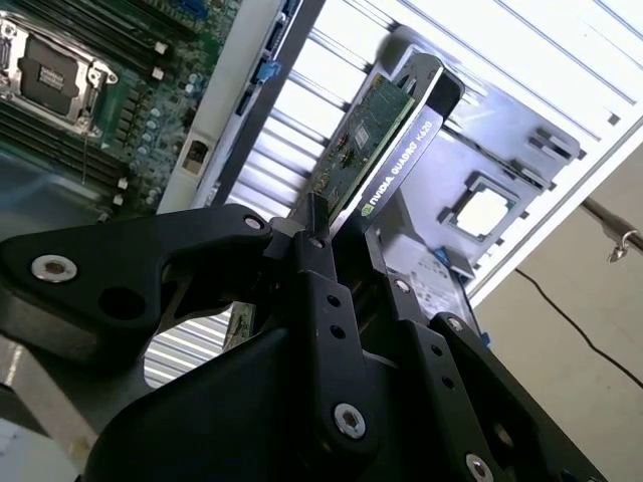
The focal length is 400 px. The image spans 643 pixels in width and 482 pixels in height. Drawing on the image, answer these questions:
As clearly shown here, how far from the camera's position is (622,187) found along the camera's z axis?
50.10 inches

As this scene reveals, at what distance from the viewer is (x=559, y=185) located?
41.4 cm

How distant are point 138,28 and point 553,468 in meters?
0.385

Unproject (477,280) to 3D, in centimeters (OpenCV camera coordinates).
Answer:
(19.0, 4.9, 47.8)

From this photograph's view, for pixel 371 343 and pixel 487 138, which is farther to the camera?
pixel 487 138

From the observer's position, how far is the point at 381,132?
0.432 ft

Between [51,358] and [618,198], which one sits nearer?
[51,358]

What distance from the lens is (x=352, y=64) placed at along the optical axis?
359 mm

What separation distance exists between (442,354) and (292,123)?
0.331m

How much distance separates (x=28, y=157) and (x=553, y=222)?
0.548m

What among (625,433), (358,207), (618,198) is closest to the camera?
(358,207)

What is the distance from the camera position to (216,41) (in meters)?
0.331

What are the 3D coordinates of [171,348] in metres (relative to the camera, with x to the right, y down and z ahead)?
(-0.203, 0.148, 0.538)

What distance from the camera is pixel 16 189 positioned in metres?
0.355

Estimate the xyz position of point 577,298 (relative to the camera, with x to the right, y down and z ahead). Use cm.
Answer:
(100.7, 23.1, 154.3)

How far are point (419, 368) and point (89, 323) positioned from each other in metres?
0.063

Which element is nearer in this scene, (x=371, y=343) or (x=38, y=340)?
(x=38, y=340)

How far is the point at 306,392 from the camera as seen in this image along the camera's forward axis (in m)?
0.067

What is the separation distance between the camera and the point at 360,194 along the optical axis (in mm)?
136

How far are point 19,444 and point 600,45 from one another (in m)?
1.501

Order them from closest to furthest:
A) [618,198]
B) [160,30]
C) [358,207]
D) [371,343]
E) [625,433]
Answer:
[371,343] < [358,207] < [160,30] < [618,198] < [625,433]

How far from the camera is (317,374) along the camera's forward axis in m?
0.068

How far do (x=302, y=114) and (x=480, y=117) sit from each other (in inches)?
6.64
